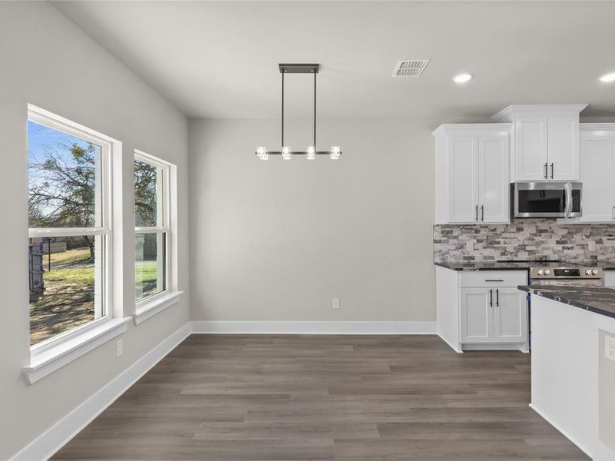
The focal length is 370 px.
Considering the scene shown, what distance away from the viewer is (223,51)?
2.85 meters

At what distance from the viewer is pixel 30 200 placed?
2263 mm

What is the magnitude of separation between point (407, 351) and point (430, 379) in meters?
0.73

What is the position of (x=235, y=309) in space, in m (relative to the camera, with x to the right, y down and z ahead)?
(-0.91, 1.00, 4.74)

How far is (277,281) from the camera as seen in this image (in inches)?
186

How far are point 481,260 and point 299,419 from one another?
312cm

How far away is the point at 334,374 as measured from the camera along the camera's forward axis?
3.39m

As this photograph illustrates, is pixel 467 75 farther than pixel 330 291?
No

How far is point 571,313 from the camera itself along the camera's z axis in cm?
228

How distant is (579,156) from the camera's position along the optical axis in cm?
417

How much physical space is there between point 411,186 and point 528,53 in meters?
2.01

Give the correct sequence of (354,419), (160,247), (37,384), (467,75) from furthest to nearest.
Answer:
(160,247) > (467,75) > (354,419) > (37,384)

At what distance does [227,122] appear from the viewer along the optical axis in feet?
15.5

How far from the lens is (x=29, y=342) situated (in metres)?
2.10

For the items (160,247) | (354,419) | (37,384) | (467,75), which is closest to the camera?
(37,384)

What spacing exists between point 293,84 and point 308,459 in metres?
3.01

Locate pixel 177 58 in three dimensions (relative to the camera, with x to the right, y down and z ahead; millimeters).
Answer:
(-1028, -1365, 2972)

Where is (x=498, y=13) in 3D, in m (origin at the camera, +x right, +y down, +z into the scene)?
(1.20, -1.36, 2.32)

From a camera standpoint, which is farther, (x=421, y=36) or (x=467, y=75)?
(x=467, y=75)

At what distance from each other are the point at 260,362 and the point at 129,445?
1.52m

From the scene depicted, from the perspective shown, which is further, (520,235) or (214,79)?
(520,235)

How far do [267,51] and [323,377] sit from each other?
276cm

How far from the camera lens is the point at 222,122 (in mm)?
4711
